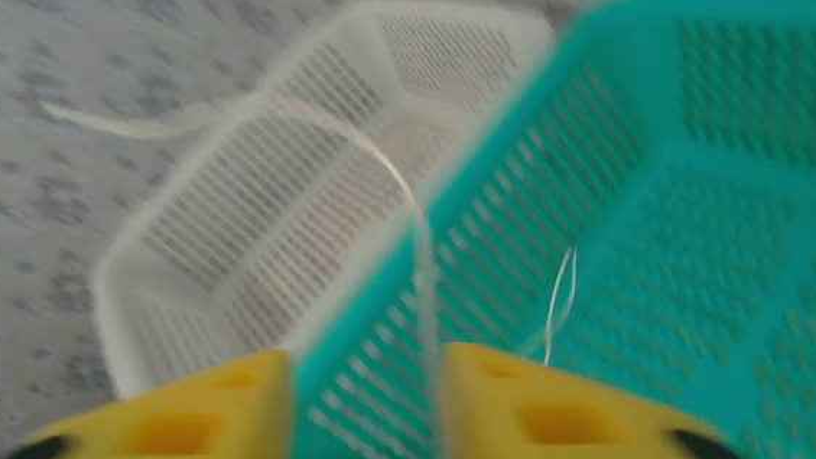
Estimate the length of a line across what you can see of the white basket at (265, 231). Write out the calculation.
True span: about 35.1 cm
Opposite edges: (120, 395), (467, 3)
Span in pixels = sqrt((467 - 120)^2 + (395 - 3)^2) = 524 px
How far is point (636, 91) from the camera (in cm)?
34.4
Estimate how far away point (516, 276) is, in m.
0.330
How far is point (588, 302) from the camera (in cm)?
33.0
